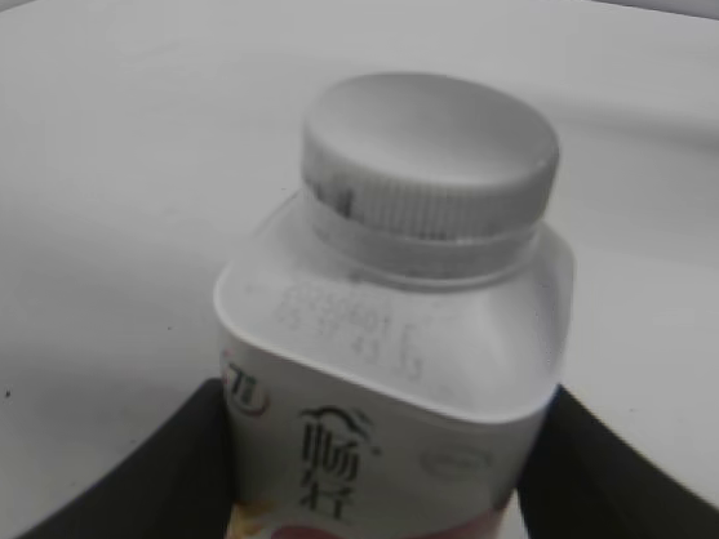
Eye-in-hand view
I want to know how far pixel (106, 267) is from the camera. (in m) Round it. It's roughly 0.24 metres from the lens.
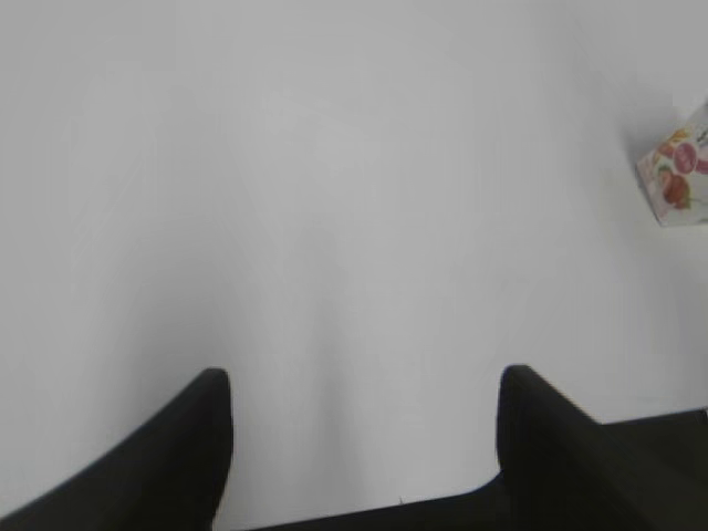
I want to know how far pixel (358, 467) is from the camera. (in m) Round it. It's roughly 0.30 metres from the lens.
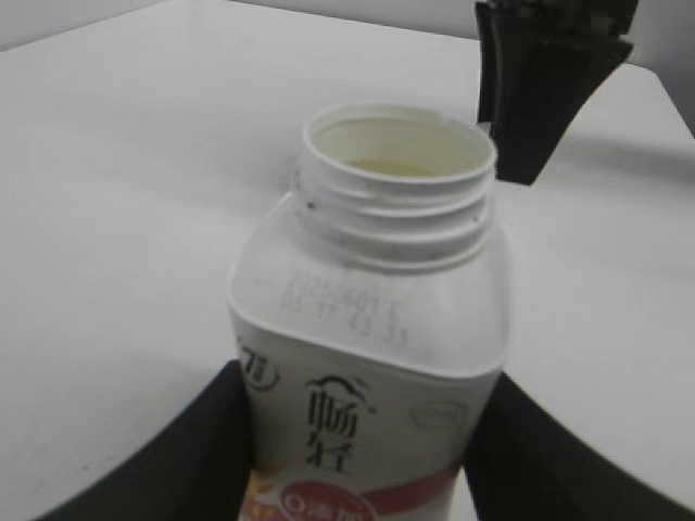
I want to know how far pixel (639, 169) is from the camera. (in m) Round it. It's roughly 0.37 metres from the lens.
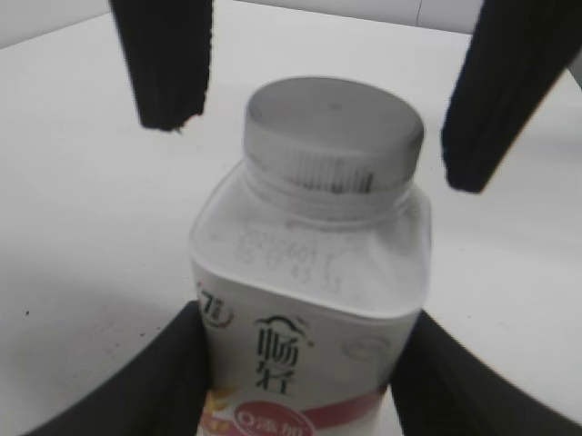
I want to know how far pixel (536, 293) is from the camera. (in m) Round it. It's roughly 0.22 metres from the lens.
